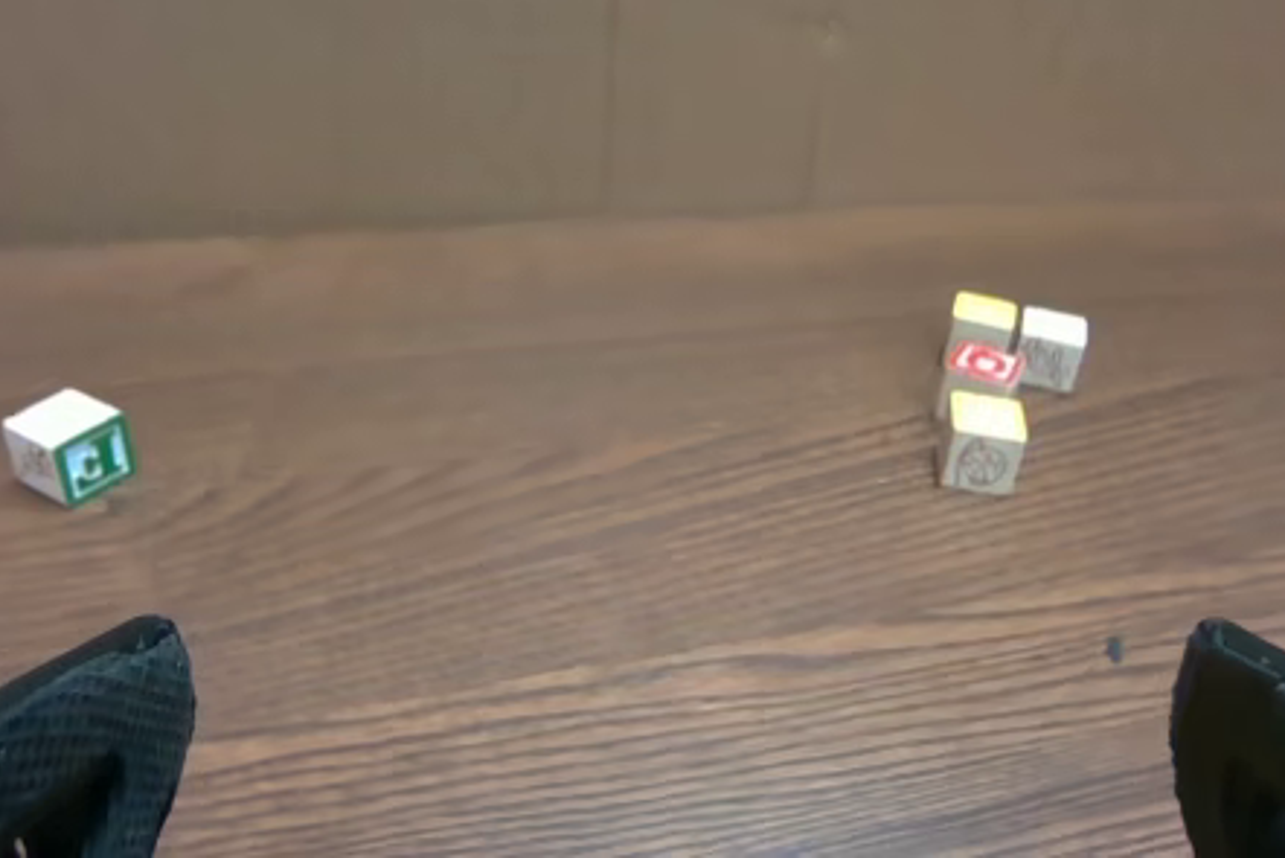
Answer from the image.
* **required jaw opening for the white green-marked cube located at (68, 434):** 1.8 in
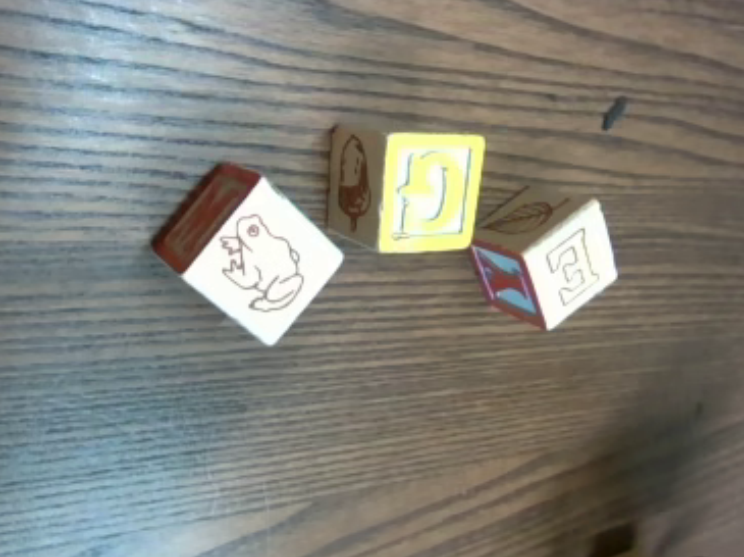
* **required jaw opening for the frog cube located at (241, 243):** 1.2 in
